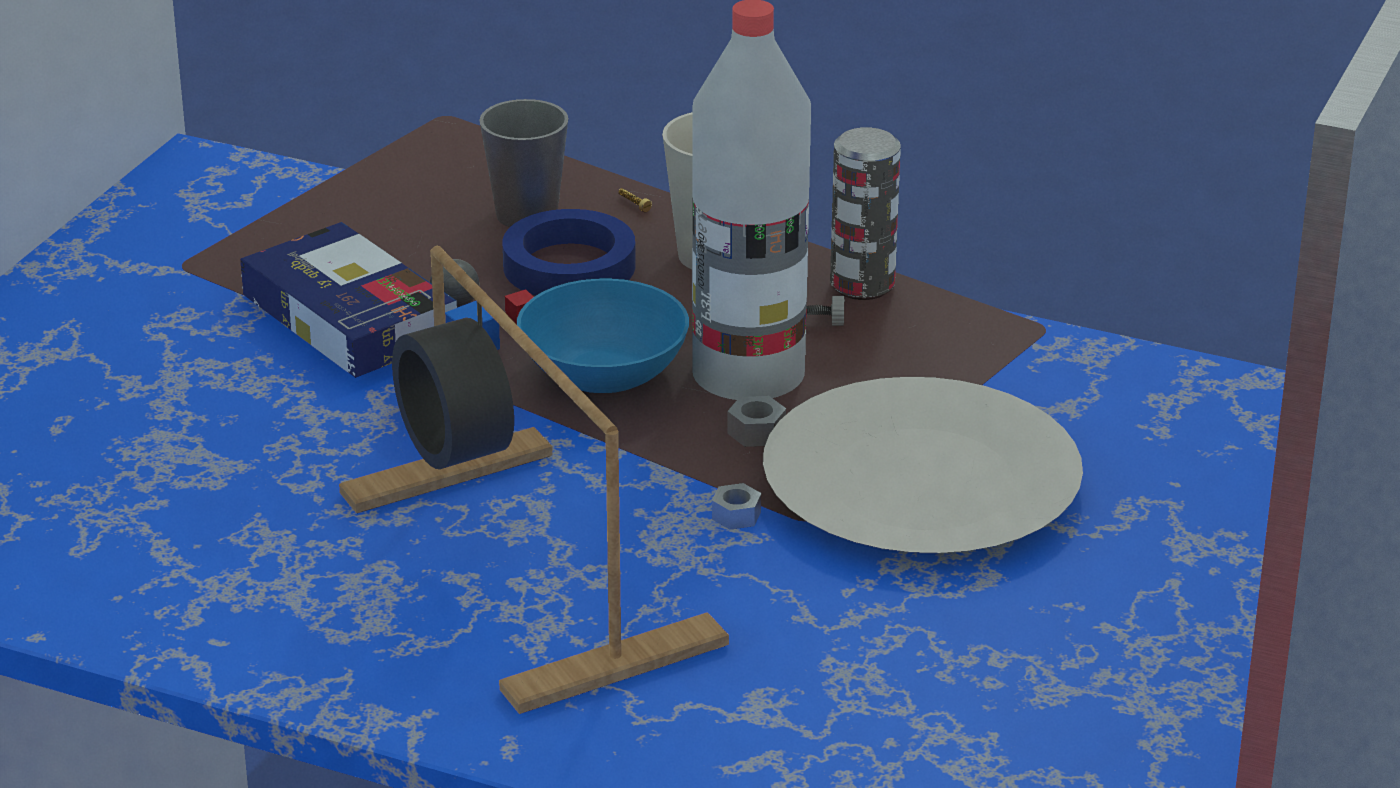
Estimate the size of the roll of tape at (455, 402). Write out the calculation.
True span ≈ 9.6 cm
Edge pixels: (434, 326), (472, 459)
Span in the image = √((472 − 434)² + (459 − 326)²) = 138 px
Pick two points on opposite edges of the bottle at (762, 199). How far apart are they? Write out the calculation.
True span ≈ 8.7 cm
Edge pixels: (692, 199), (808, 200)
Span in the image = √((808 − 692)² + (200 − 199)²) = 116 px
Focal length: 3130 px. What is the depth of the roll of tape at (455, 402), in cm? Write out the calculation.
Depth = focal length × true span ÷ span in the image = 3130 × 9.6 ÷ 138 = 217.7 cm
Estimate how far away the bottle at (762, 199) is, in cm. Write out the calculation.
Depth = focal length × true span ÷ span in the image = 3130 × 8.7 ÷ 116 = 234.7 cm
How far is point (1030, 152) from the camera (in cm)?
440.4
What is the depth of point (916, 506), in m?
2.281
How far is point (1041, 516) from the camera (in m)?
2.249
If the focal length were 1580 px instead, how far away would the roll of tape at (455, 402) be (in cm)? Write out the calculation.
Depth = focal length × true span ÷ span in the image = 1580 × 9.6 ÷ 138 = 109.9 cm
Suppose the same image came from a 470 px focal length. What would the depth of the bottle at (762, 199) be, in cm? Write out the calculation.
Depth = focal length × true span ÷ span in the image = 470 × 8.7 ÷ 116 = 35.2 cm
